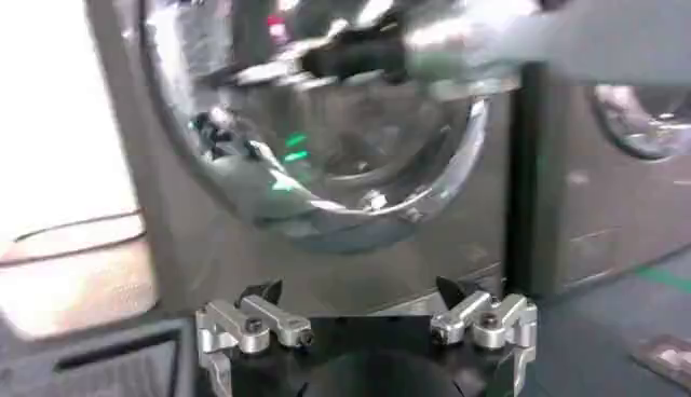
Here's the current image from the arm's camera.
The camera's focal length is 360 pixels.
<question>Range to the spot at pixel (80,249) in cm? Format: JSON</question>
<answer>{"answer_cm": 72.1}</answer>
